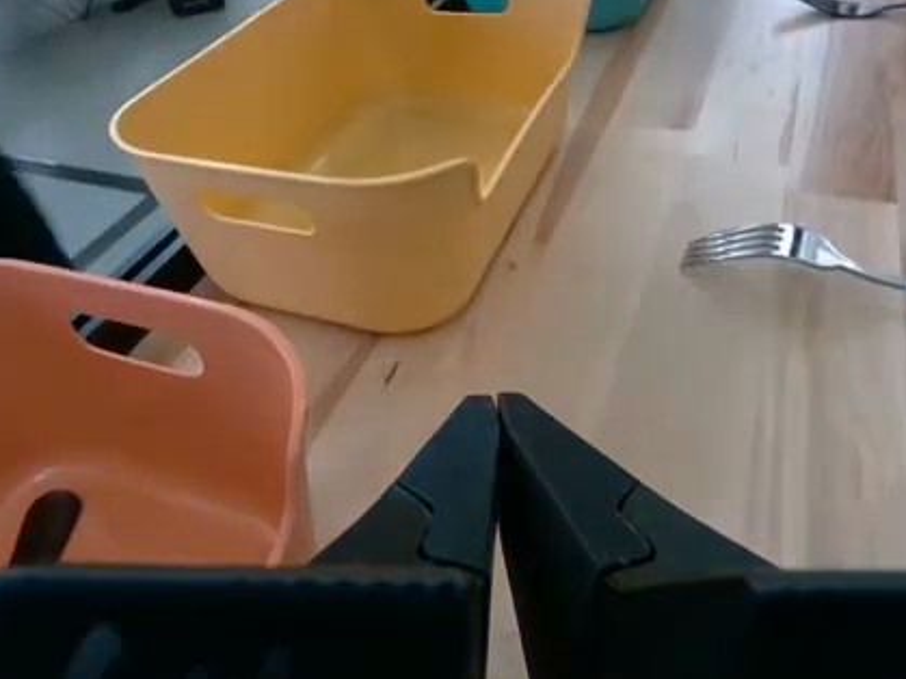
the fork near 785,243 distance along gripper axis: 165 mm
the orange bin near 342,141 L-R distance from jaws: left: 62 mm
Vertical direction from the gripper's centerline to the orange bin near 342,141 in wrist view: up
